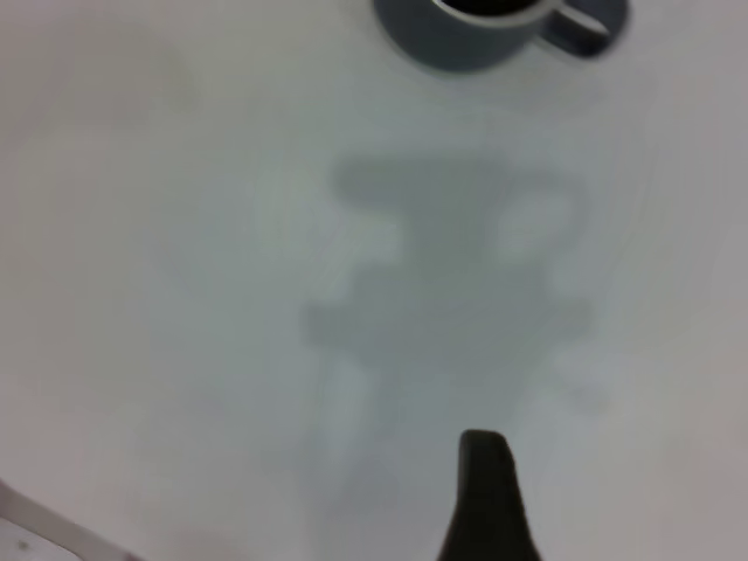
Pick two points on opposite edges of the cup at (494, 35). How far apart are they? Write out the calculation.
Actual span ~ 13.0 cm
Opposite edges: (389, 35), (620, 35)
Span in the image = 620 - 389 = 231 px
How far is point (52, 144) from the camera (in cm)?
37.6
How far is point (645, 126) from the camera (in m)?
0.406
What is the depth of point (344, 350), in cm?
40.0
